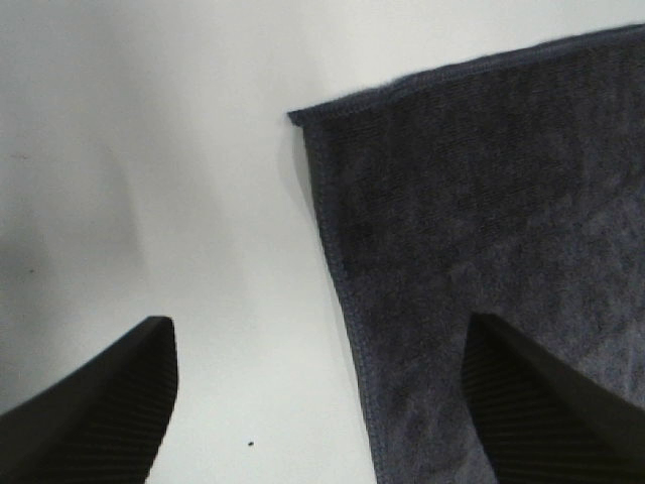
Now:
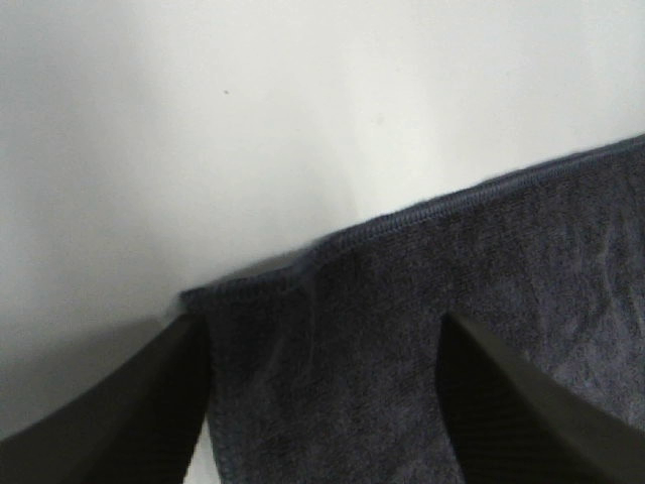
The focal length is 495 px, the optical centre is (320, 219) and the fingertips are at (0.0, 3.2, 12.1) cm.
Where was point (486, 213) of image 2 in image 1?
[540, 70]
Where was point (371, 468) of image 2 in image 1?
[432, 260]
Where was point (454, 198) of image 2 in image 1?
[512, 55]
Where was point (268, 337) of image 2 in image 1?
[356, 146]
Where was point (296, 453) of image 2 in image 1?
[377, 235]
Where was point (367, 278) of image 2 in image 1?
[435, 114]
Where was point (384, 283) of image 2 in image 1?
[449, 120]
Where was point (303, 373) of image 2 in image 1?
[383, 179]
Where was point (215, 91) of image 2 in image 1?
out of view
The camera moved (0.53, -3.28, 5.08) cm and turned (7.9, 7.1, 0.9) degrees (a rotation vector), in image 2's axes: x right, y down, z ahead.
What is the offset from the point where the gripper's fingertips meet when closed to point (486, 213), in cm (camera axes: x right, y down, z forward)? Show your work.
Same point in image 1: (540, 70)
Lens distortion: small
With the camera's turn undone = (540, 70) rotated by (-7.9, -7.1, -0.9) degrees = (463, 144)
Disparity in y = 144 - 213 = -69 px
Pixels from centre = 144 - 219 = -75 px
Depth = (focal length * move down - pixels from centre * move ahead) / disparity = (495 * (-3.28) - (-75) * 5.08) / (-69) = (-1623.6 - (-381)) / (-69) = -1242.6 / (-69) = 18.0 cm
Right of the camera = (x - centre x) * depth / focal length = (486 - 320) * 18.0 / 495 = 6.0 cm
Down from the camera = (y - centre y) * depth / focal length = (213 - 219) * 18.0 / 495 = -0.2 cm
Offset = (right, down, depth) - fingertips = (6.0, -0.2, 18.0) - (0.0, 3.2, 12.1) = (6.0, -3.4, 5.9) cm
Would the fingertips close on that exact spot? no
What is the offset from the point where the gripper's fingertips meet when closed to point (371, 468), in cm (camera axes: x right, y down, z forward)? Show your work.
Same point in image 1: (432, 260)
Lens distortion: small
With the camera's turn undone = (432, 260) rotated by (-7.9, -7.1, -0.9) degrees = (372, 327)
Disparity in y = 327 - 468 = -141 px
Pixels from centre = 327 - 219 = 108 px
Depth = (focal length * move down - pixels from centre * move ahead) / disparity = (495 * (-3.28) - 108 * 5.08) / (-141) = (-1623.6 - 548.64) / (-141) = -2172.24 / (-141) = 15.4 cm
Right of the camera = (x - centre x) * depth / focal length = (371 - 320) * 15.4 / 495 = 1.6 cm
Down from the camera = (y - centre y) * depth / focal length = (468 - 219) * 15.4 / 495 = 7.7 cm
Offset = (right, down, depth) - fingertips = (1.6, 7.7, 15.4) - (0.0, 3.2, 12.1) = (1.6, 4.5, 3.3) cm
Would the fingertips close on that exact spot? no
